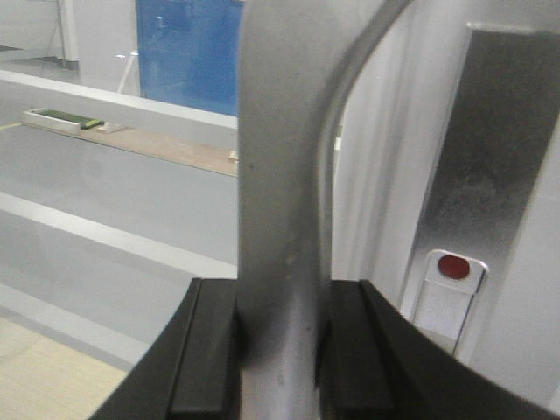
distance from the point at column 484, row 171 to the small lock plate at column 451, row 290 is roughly 2.7 inches
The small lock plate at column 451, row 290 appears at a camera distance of 9.0 inches.
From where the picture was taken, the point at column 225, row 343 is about 3.1 inches away.
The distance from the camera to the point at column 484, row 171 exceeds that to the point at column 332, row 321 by 4.2 inches.
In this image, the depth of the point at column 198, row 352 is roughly 3.1 inches.
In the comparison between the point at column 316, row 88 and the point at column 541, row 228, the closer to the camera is the point at column 316, row 88.
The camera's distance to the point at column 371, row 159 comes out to 8.5 inches.
